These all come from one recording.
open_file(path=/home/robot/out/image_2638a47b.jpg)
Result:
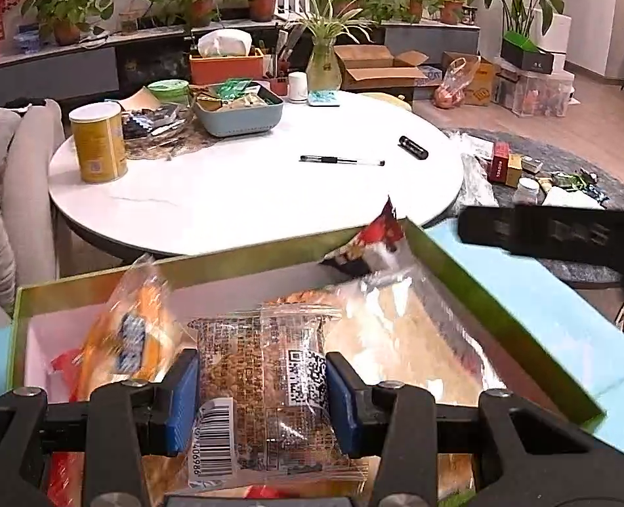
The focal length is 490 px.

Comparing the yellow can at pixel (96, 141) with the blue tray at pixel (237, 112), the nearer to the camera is the yellow can.
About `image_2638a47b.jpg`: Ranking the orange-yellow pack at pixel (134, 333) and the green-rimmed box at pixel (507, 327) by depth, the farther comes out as the green-rimmed box.
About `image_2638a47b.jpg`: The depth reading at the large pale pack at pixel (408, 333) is 24 cm.
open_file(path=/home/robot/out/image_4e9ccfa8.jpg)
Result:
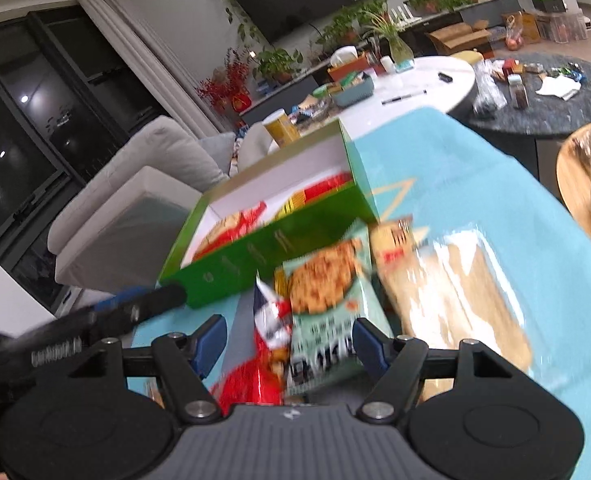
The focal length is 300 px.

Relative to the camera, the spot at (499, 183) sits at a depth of 25 cm.
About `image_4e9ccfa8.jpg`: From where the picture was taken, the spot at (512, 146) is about 57 cm away.
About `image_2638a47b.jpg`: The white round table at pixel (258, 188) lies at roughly 73 cm from the camera.
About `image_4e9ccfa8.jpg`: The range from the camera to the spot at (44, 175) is 107 cm.
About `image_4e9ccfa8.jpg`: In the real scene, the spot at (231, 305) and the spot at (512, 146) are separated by 71 cm, point to point.
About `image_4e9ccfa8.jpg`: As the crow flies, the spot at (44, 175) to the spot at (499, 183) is 167 cm.
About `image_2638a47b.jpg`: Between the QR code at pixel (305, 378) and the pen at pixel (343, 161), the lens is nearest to the QR code.
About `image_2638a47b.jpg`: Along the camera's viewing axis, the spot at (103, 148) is 70 cm out.
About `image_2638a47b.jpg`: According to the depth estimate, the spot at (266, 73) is 111 cm from the camera.
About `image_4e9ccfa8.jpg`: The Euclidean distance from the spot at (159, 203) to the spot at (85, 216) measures 28 cm.
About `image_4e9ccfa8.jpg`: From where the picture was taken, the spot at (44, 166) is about 108 cm away.
